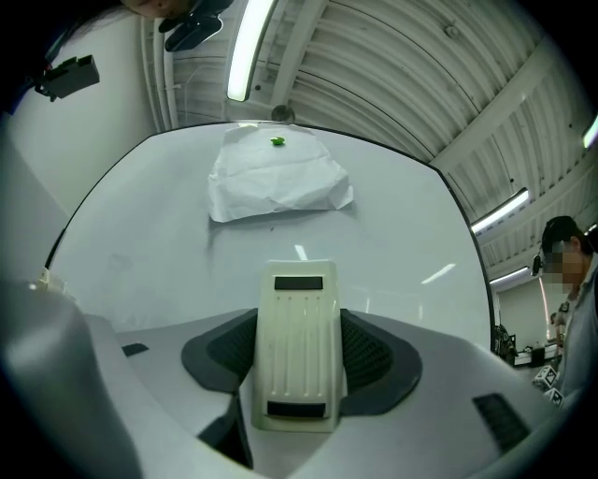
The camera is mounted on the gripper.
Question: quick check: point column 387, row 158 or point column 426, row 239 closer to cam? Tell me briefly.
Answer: That's point column 426, row 239.

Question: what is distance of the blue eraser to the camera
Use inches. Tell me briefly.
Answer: I can't see the blue eraser here.

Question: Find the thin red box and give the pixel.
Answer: I don't see any thin red box in this image.

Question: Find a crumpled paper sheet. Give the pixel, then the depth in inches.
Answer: column 277, row 179, 7.9in

